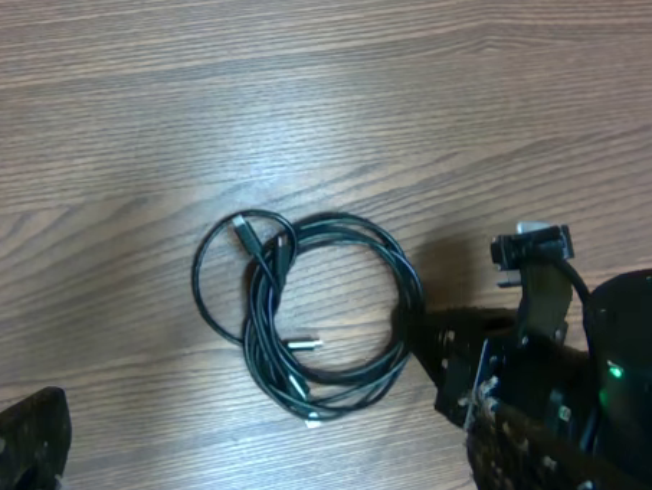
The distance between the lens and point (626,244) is 45.6 centimetres.
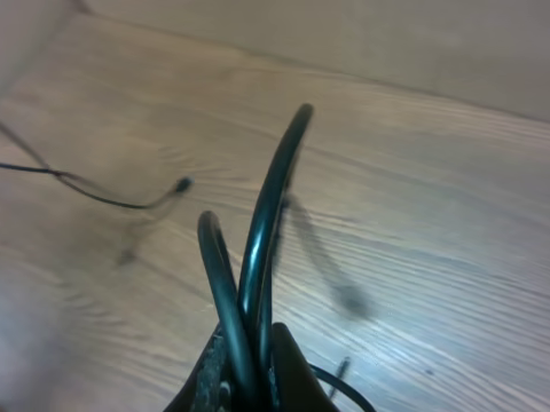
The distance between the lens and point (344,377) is 46.6 centimetres.
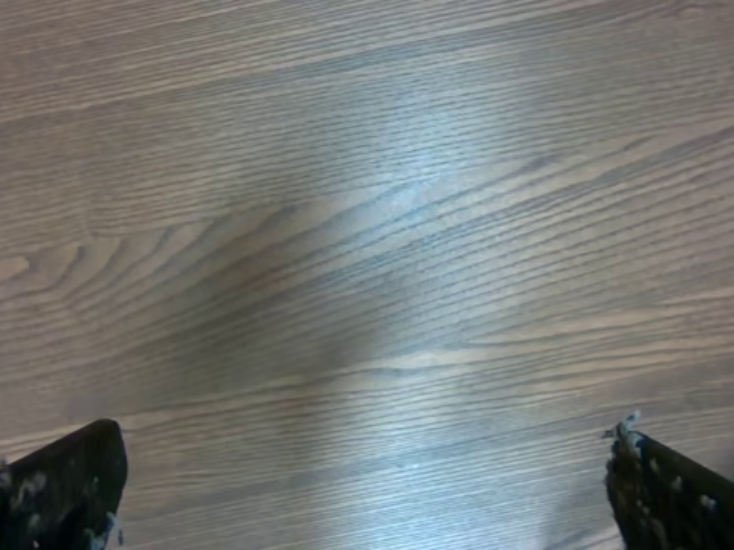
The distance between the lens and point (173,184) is 34.1 centimetres.
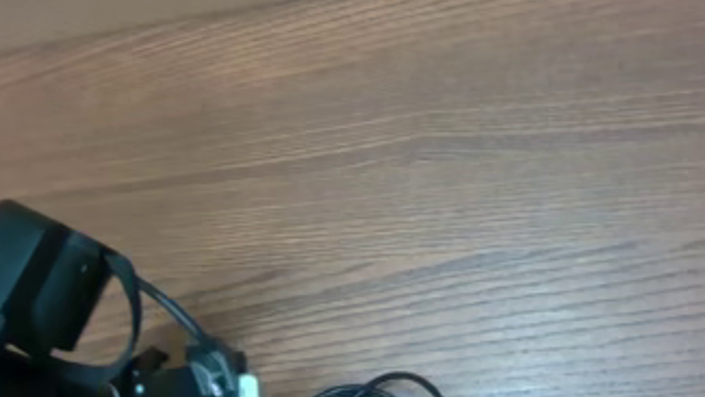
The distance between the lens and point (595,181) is 53.0 centimetres.
